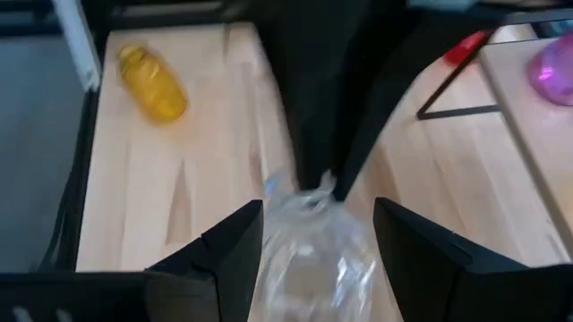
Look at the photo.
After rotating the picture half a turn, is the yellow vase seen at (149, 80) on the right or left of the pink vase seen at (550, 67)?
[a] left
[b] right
b
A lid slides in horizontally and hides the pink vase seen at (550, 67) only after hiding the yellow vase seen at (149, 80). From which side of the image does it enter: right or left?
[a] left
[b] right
a
